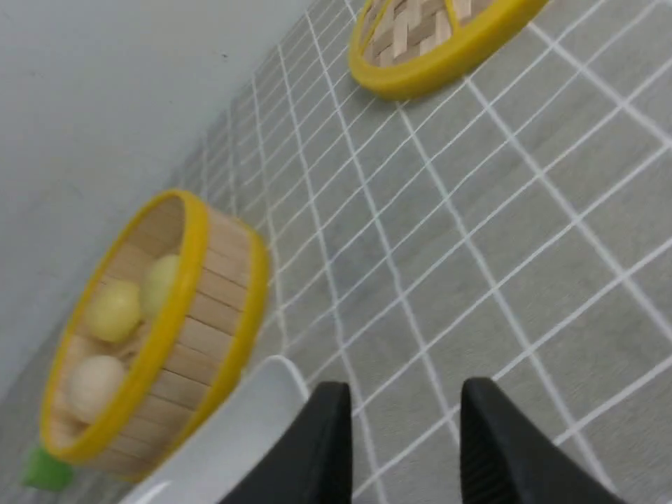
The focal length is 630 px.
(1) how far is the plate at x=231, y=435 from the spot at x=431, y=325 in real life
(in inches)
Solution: The distance is about 6.2in.
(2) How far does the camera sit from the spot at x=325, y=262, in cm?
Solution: The camera is 42.9cm from the spot at x=325, y=262.
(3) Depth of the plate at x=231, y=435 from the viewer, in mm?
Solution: I'd say 396mm.
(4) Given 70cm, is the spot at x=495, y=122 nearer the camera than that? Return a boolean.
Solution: True
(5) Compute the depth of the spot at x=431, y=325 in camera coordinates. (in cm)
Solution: Roughly 31.4cm from the viewpoint.
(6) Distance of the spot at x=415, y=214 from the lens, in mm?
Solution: Approximately 372mm.
